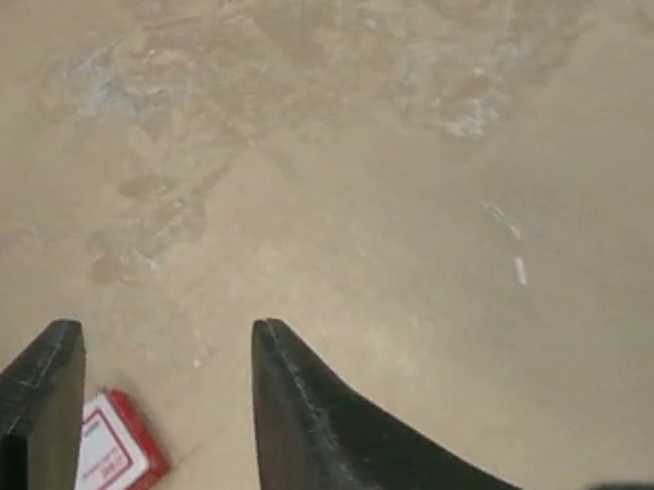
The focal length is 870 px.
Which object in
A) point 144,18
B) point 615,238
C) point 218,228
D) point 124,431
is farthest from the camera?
point 144,18

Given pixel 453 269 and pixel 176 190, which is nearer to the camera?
pixel 453 269

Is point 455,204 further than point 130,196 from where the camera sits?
No

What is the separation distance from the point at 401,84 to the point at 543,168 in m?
0.061

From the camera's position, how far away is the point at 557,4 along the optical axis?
0.321 m

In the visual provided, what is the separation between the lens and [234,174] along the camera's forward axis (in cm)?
34.7

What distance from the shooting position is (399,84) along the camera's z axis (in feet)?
1.091

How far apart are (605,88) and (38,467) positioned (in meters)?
0.262

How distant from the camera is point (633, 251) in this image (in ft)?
0.959

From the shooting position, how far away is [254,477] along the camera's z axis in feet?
1.025

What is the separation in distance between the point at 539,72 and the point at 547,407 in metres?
0.115

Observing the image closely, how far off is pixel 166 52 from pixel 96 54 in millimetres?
38

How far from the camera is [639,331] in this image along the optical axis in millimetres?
286

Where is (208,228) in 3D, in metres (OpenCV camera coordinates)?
(-0.048, -0.007, 0.344)

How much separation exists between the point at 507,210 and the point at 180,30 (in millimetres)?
162

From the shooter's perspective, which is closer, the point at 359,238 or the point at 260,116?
the point at 359,238

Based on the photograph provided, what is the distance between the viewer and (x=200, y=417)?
1.067ft

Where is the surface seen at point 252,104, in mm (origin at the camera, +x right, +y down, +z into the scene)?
(-31, -57, 352)

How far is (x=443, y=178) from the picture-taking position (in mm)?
318

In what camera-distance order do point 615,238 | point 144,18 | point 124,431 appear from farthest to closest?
point 144,18
point 124,431
point 615,238

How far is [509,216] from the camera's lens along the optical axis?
1.009 ft

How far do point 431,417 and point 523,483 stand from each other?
0.034m

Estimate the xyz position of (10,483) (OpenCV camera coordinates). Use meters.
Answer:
(-0.030, 0.022, 0.077)
